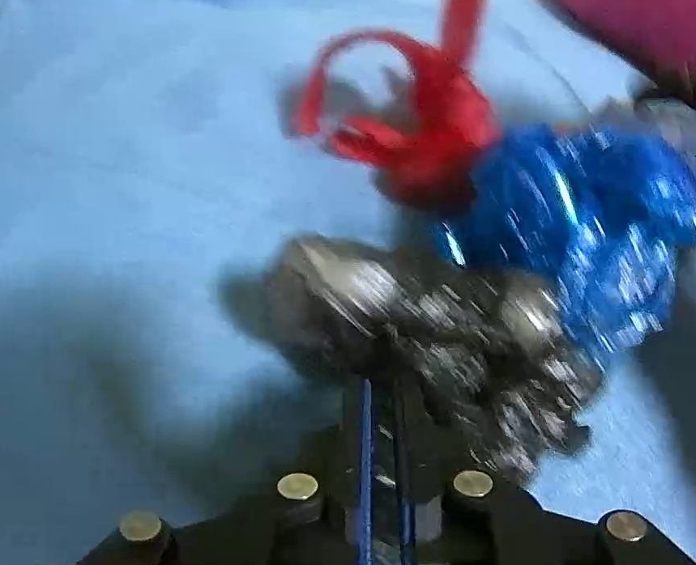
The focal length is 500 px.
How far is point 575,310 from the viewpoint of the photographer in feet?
0.439

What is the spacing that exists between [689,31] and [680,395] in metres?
0.418

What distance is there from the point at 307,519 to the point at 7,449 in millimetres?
113

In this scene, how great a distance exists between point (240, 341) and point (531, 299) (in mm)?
97

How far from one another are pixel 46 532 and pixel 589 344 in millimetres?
169

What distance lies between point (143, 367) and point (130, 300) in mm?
29

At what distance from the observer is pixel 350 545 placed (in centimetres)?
6.7

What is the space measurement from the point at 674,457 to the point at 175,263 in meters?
0.210

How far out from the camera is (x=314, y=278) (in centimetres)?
13.2

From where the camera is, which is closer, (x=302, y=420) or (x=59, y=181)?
(x=302, y=420)

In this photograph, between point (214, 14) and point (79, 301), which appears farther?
point (214, 14)

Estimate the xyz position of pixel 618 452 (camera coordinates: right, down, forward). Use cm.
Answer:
(9.7, 6.3, 15.4)

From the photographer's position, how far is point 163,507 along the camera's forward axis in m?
0.124

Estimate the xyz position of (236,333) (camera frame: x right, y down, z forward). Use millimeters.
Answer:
(-39, 18, 170)

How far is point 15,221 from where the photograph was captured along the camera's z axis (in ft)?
0.597

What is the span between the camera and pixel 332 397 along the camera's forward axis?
6.29 inches

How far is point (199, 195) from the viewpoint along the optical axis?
0.698 ft

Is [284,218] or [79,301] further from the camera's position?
[284,218]

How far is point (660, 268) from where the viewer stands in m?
0.140

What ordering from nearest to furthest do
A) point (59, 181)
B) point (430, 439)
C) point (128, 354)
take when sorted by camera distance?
point (430, 439) < point (128, 354) < point (59, 181)

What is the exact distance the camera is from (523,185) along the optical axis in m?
0.153

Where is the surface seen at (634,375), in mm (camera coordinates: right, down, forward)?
(116, 40, 175)

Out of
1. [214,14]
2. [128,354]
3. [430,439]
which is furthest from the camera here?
[214,14]
